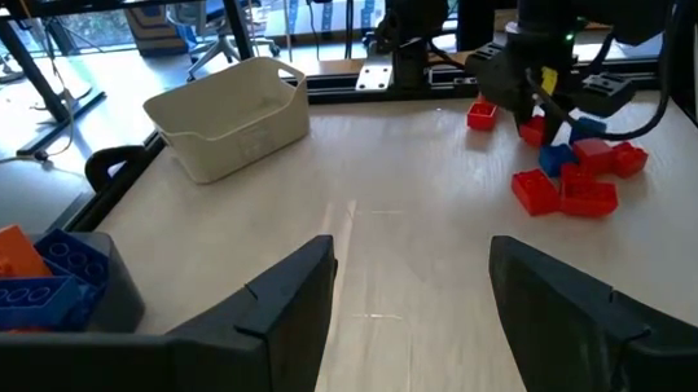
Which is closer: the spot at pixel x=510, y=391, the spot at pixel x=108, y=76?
the spot at pixel x=510, y=391
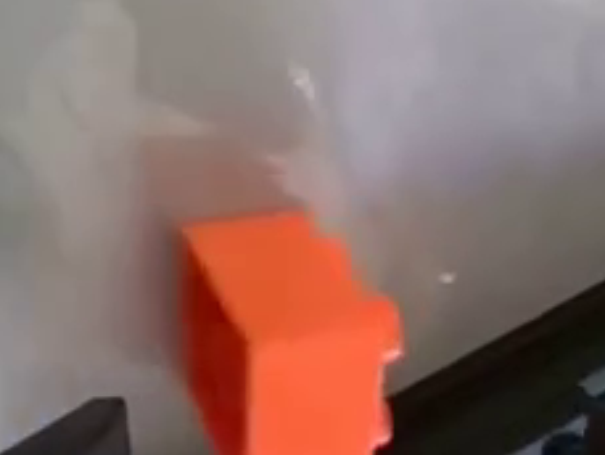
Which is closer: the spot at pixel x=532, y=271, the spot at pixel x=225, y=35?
the spot at pixel x=225, y=35
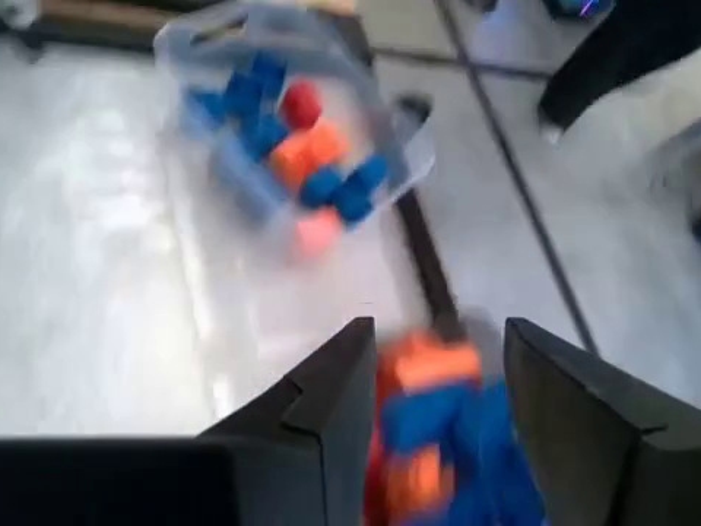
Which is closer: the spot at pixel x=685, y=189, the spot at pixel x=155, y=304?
the spot at pixel x=155, y=304
